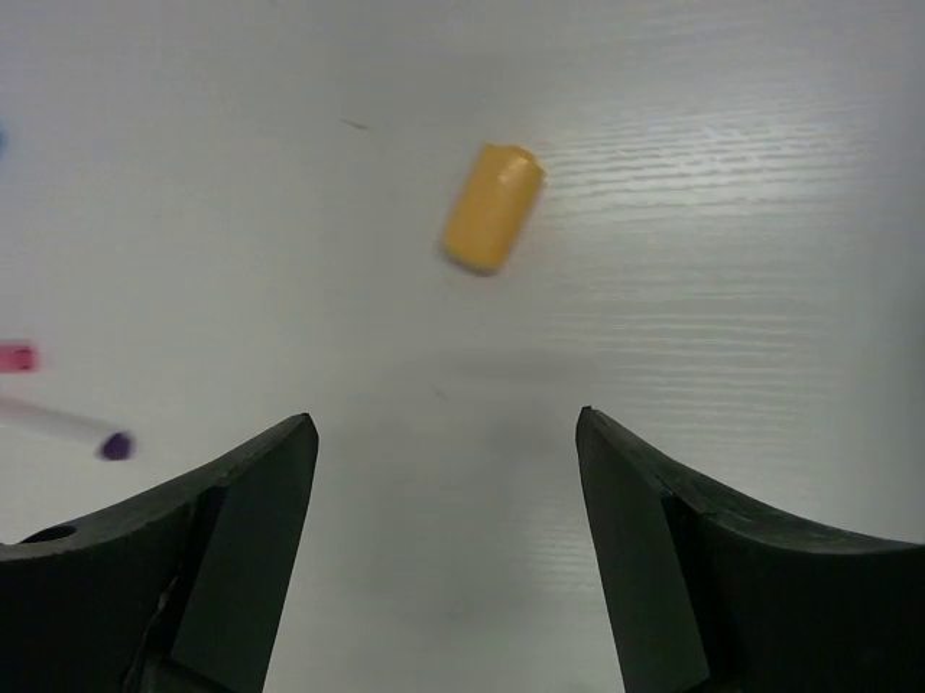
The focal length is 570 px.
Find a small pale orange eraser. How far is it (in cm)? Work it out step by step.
Location: (493, 208)
Opposite edges: (464, 266), (521, 149)
Apparent size = sqrt((521 - 464)^2 + (266 - 149)^2) = 130 px
True size ≈ 4.6 cm
Distance from the camera = focal length * true size / apparent size = 570 * 4.6 / 130 = 20.2 cm
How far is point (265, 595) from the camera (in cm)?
11.2
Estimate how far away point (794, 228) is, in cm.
20.1
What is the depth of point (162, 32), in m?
0.234
